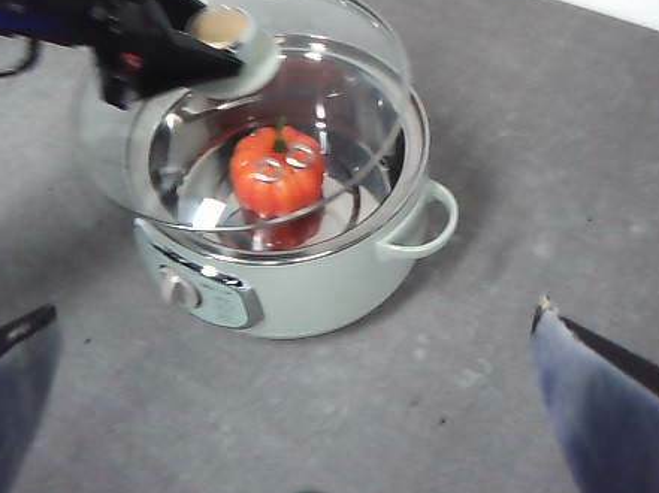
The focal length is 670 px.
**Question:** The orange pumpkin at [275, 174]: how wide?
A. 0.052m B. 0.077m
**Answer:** B.

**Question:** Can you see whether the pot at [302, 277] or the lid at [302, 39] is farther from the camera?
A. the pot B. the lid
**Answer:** B.

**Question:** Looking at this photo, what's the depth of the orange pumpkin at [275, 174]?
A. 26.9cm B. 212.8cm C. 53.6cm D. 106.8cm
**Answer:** C.

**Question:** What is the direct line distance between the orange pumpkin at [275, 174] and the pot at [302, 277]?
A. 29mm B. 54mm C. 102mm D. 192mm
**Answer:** C.

